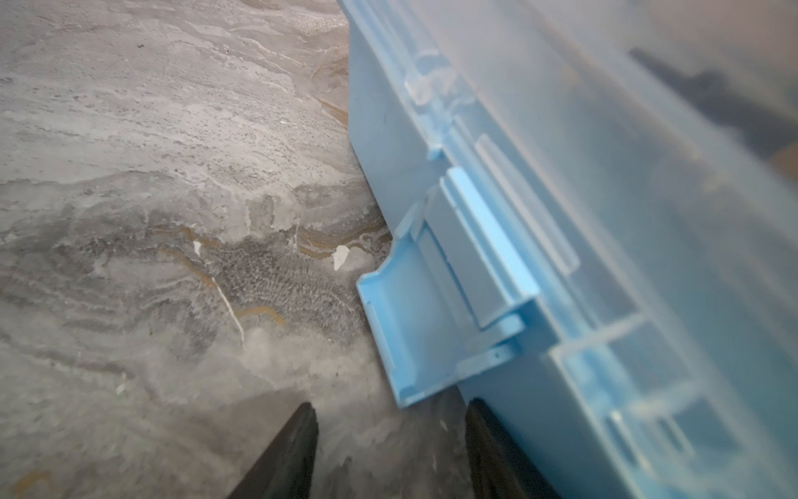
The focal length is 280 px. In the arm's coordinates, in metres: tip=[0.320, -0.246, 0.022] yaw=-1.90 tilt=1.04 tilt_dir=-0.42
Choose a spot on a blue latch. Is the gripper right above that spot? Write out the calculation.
Blue latch: at (415, 329)
Going straight down, the gripper lands at: (383, 422)
Offset right in the picture ~ 0.007 m
Offset up in the picture ~ 0.025 m
Picture right, in the arm's axes = (cos(yaw), sin(yaw)) = (cos(-1.90), sin(-1.90)) = (-0.323, -0.946)
Picture up, in the arm's axes = (-sin(yaw), cos(yaw)) = (0.946, -0.323)
Move = offset right * picture right + offset up * picture up = 0.007 * (-0.323, -0.946) + 0.025 * (0.946, -0.323) = (0.021, -0.015) m
Goal = tip + move = (0.320, -0.246) + (0.021, -0.015) = (0.341, -0.261) m
Distance to move = sqrt(0.021**2 + (-0.015)**2) = 0.026 m
Lined up (within 0.02 m)? 0.026 >= 0.02, so no
